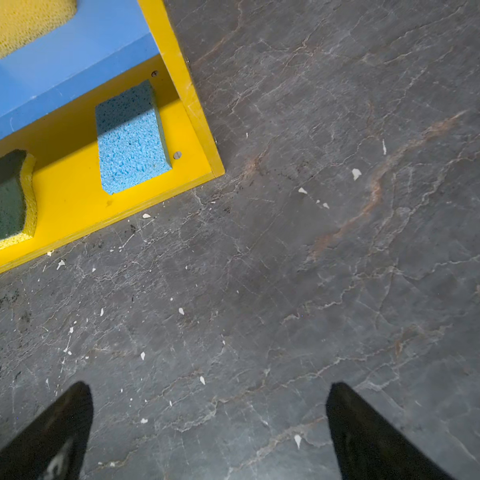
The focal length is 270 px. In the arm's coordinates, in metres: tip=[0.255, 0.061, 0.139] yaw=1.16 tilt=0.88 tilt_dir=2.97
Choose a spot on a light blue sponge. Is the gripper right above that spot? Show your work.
Light blue sponge: pixel (132, 142)
Going straight down, the gripper lands at: (259, 373)
Offset right in the picture ≈ -0.125 m
Offset up in the picture ≈ 0.214 m
Picture right, in the arm's axes = (cos(yaw), sin(yaw)) = (cos(1.16), sin(1.16)) = (0.399, 0.917)
Picture up, in the arm's axes = (-sin(yaw), cos(yaw)) = (-0.917, 0.399)
Move = offset right × picture right + offset up × picture up = -0.125 × (0.399, 0.917) + 0.214 × (-0.917, 0.399) = (-0.246, -0.029) m
Target = tip + move = (0.255, 0.061) + (-0.246, -0.029) = (0.009, 0.032) m
Distance to move = √((-0.246)² + (-0.029)²) = 0.248 m
Lined up (within 0.02 m)? 0.248 ≥ 0.02, so no
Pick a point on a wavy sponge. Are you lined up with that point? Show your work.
Wavy sponge: pixel (7, 207)
Going straight down, the gripper lands at: (259, 373)
Offset right in the picture ≈ -0.271 m
Offset up in the picture ≈ 0.155 m
Picture right, in the arm's axes = (cos(yaw), sin(yaw)) = (cos(1.16), sin(1.16)) = (0.399, 0.917)
Picture up, in the arm's axes = (-sin(yaw), cos(yaw)) = (-0.917, 0.399)
Move = offset right × picture right + offset up × picture up = -0.271 × (0.399, 0.917) + 0.155 × (-0.917, 0.399) = (-0.250, -0.187) m
Target = tip + move = (0.255, 0.061) + (-0.250, -0.187) = (0.005, -0.126) m
Distance to move = √((-0.250)² + (-0.187)²) = 0.312 m
Lined up (within 0.02 m)? 0.312 ≥ 0.02, so no
